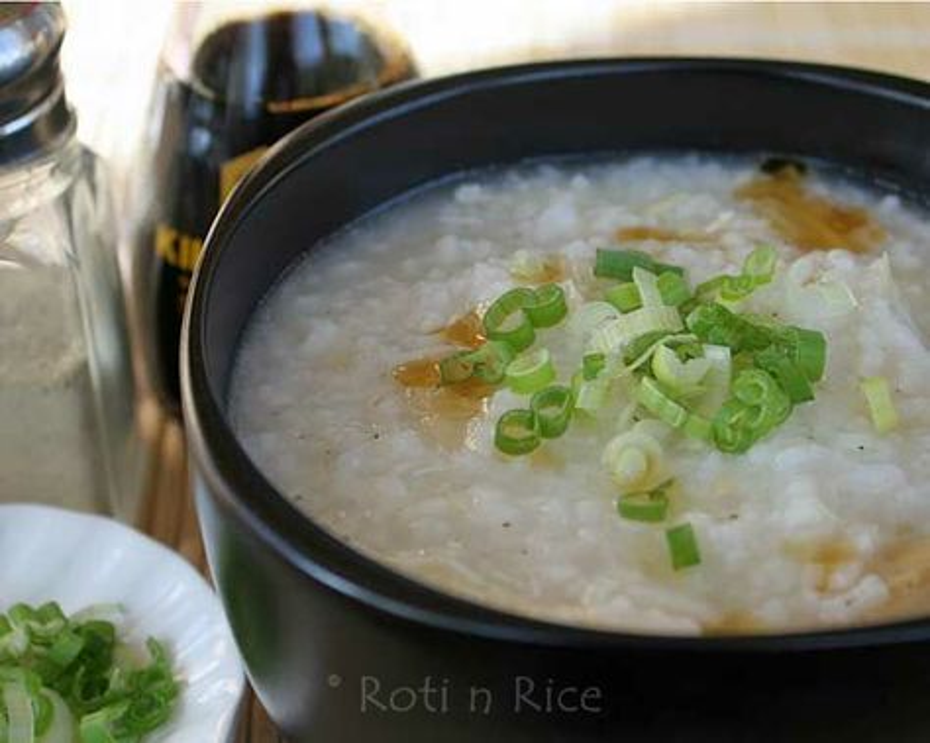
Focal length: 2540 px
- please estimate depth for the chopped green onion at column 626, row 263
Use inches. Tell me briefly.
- Around 16.9 in.
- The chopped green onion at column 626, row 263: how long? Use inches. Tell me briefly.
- About 0.6 in, I think.
